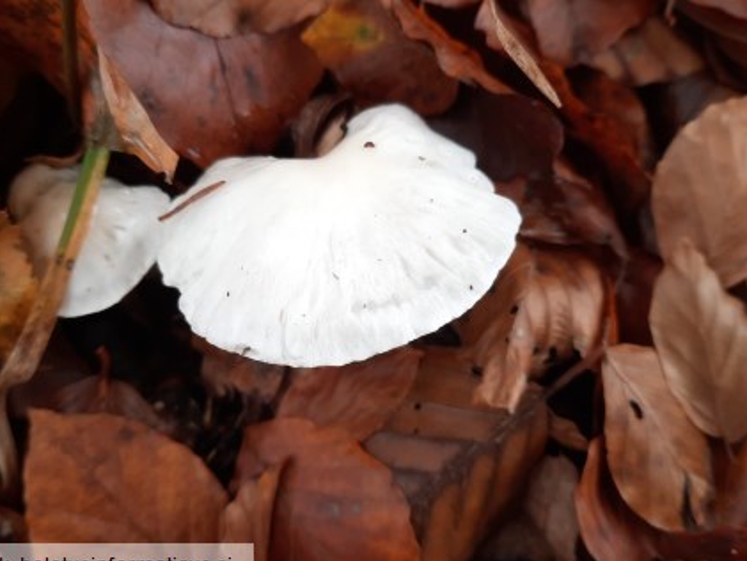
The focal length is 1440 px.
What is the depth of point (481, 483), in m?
0.344
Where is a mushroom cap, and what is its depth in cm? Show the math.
Pixel: (339, 244)
Edges: (165, 283), (513, 205)
Size in the image = sqrt((513 - 165)**2 + (283 - 205)**2) = 357 px
Real size ~ 8.1 cm
Depth = focal length * real size / size in the image = 1440 * 8.1 / 357 = 32.7 cm
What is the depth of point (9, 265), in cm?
33.6
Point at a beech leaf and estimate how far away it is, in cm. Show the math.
Pixel: (708, 348)
Edges: (673, 252), (744, 435)
Size in the image = sqrt((744 - 673)**2 + (435 - 252)**2) = 196 px
Real size ~ 4.7 cm
Depth = focal length * real size / size in the image = 1440 * 4.7 / 196 = 34.5 cm
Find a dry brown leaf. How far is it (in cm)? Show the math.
Pixel: (116, 483)
Edges: (25, 464), (224, 506)
Size in the image = sqrt((224 - 25)**2 + (506 - 464)**2) = 203 px
Real size ~ 4.6 cm
Depth = focal length * real size / size in the image = 1440 * 4.6 / 203 = 32.6 cm
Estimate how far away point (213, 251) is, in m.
0.334
